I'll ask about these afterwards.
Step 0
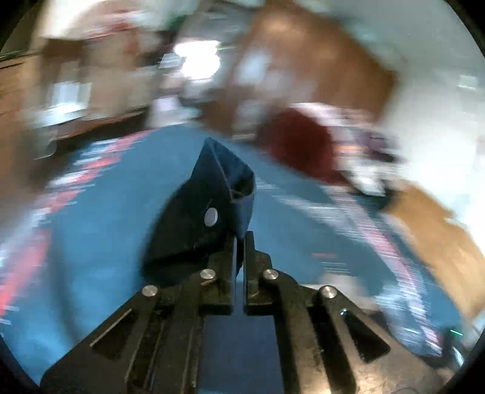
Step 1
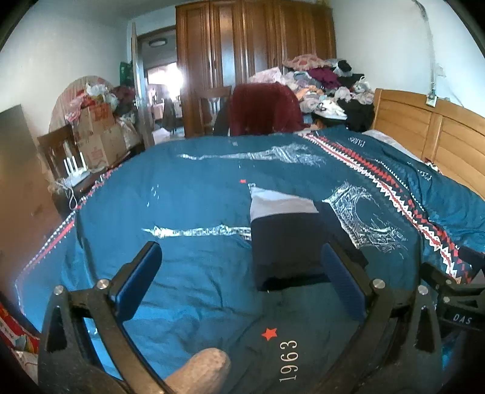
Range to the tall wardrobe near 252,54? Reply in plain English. The depth of the tall wardrobe near 252,54 is 1719 millimeters.
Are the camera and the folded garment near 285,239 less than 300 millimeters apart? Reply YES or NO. NO.
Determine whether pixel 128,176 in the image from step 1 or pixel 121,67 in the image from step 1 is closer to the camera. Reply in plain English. The nearer to the camera, of pixel 128,176 in the image from step 1 and pixel 121,67 in the image from step 1, is pixel 128,176 in the image from step 1.
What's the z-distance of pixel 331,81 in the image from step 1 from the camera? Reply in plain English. The distance between the lens and pixel 331,81 in the image from step 1 is 1424 millimeters.
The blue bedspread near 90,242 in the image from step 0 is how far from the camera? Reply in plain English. The distance between the camera and the blue bedspread near 90,242 in the image from step 0 comes out to 227 millimeters.
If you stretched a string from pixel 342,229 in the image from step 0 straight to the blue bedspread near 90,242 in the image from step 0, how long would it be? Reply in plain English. The Euclidean distance from pixel 342,229 in the image from step 0 to the blue bedspread near 90,242 in the image from step 0 measures 906 millimeters.
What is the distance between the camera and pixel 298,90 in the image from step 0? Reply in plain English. Pixel 298,90 in the image from step 0 sits 1681 millimeters from the camera.
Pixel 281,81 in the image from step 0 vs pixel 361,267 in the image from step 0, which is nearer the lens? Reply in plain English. Out of pixel 281,81 in the image from step 0 and pixel 361,267 in the image from step 0, closest to the camera is pixel 361,267 in the image from step 0.
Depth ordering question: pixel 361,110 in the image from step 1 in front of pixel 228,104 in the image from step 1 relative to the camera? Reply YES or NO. YES.
